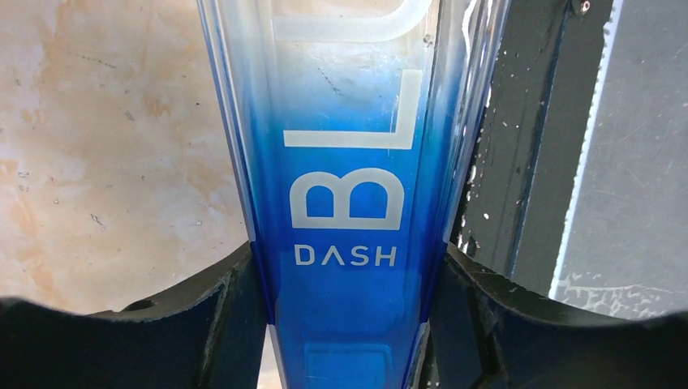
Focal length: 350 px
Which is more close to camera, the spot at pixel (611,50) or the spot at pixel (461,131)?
the spot at pixel (461,131)
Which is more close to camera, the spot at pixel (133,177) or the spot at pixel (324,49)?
the spot at pixel (324,49)
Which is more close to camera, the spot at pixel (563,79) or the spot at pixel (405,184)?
the spot at pixel (405,184)
